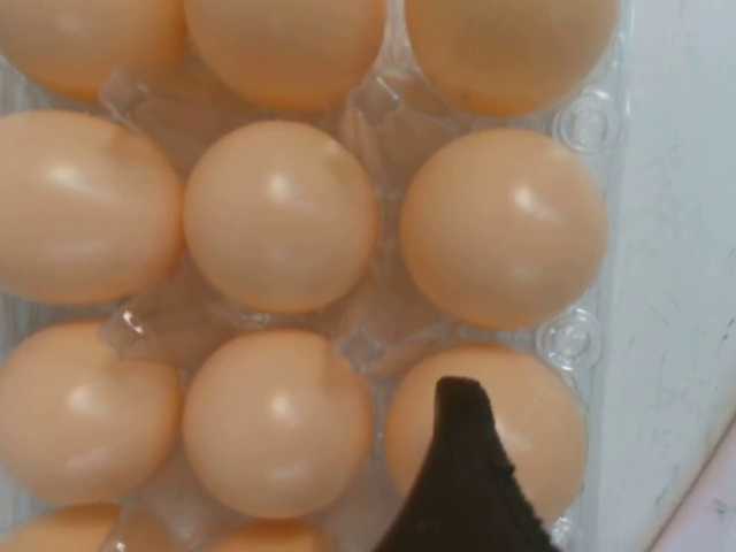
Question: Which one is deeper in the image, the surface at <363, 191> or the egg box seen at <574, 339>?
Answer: The egg box seen at <574, 339>.

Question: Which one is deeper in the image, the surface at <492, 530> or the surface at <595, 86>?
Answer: The surface at <595, 86>.

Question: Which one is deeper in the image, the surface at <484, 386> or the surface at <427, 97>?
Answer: The surface at <427, 97>.

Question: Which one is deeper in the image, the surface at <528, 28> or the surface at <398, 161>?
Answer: The surface at <398, 161>.

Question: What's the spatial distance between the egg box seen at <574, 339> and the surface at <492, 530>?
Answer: 13.6 cm.

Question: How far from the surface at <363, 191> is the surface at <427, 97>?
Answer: 3.2 cm.

